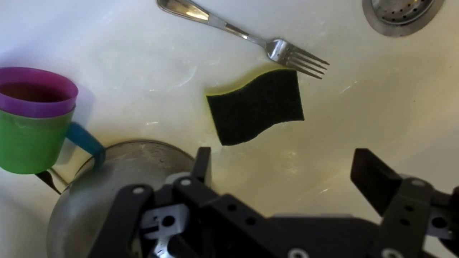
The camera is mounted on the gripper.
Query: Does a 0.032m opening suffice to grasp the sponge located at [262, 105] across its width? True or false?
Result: False.
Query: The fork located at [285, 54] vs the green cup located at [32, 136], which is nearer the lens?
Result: The green cup.
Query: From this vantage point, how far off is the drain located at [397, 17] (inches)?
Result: 13.3in.
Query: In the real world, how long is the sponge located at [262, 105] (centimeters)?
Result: 11.9cm.
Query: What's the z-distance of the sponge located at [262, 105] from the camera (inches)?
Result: 13.6in.
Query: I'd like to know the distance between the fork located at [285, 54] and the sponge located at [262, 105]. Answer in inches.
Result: 2.8in.
